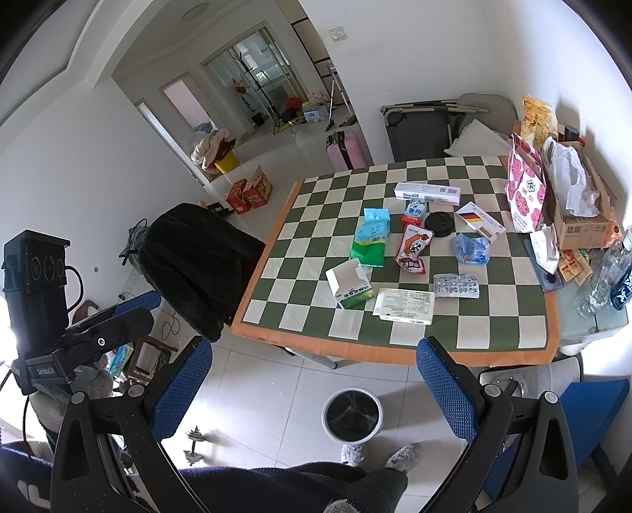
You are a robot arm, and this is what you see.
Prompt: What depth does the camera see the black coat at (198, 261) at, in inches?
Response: 44.6 inches

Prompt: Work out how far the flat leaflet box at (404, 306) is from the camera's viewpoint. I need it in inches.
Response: 20.2 inches

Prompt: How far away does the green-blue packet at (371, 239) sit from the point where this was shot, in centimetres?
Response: 62.9 centimetres

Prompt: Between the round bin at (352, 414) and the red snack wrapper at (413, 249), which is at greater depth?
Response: The round bin

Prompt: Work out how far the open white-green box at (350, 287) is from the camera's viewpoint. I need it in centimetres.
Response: 53.2 centimetres

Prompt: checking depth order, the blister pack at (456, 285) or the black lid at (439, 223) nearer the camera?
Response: The blister pack

